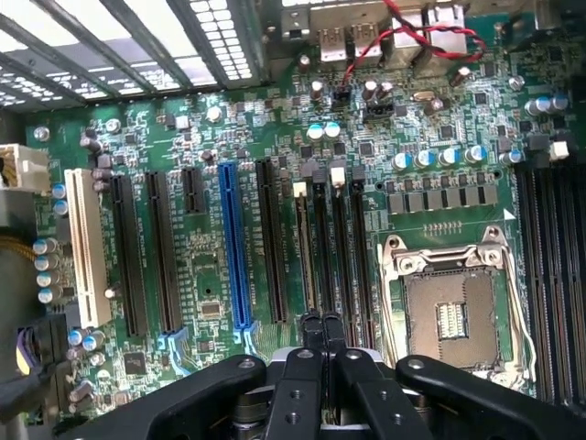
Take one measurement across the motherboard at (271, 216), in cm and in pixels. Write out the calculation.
Actual span ≈ 27.3 cm
Endpoints: (37, 228), (518, 204)
Span in pixels = √((518 − 37)² + (228 − 204)²) = 482 px
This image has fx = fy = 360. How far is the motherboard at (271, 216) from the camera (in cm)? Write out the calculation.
Distance from the camera = focal length × actual span ÷ span in pixels = 360 × 27.3 ÷ 482 = 20.4 cm
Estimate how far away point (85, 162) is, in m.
0.204
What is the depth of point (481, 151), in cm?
19.2
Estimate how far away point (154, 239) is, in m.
0.196
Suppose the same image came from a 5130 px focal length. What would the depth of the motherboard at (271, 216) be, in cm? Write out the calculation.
Distance from the camera = focal length × actual span ÷ span in pixels = 5130 × 27.3 ÷ 482 = 290.6 cm
